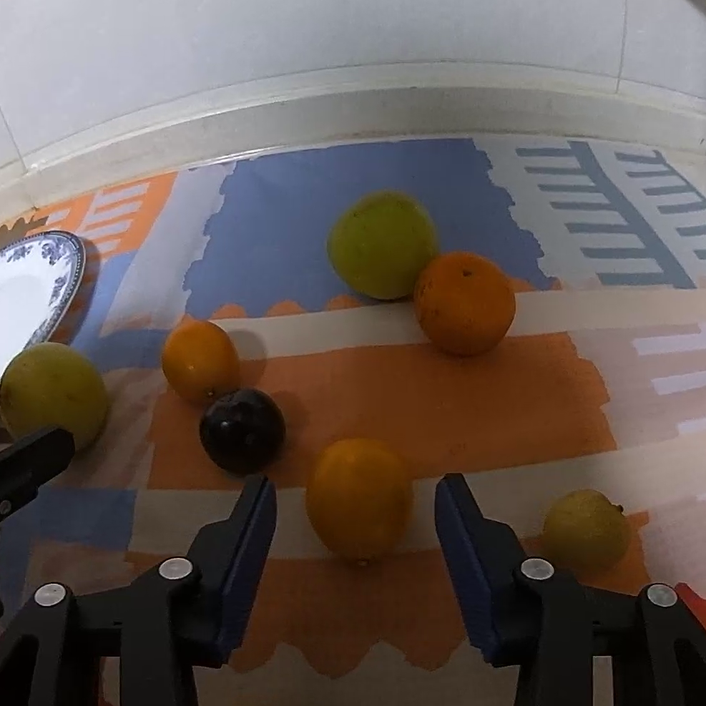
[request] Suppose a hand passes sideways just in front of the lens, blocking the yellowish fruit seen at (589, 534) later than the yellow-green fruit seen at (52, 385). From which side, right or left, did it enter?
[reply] Left
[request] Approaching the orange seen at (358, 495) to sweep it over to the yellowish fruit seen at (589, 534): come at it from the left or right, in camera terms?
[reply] Left
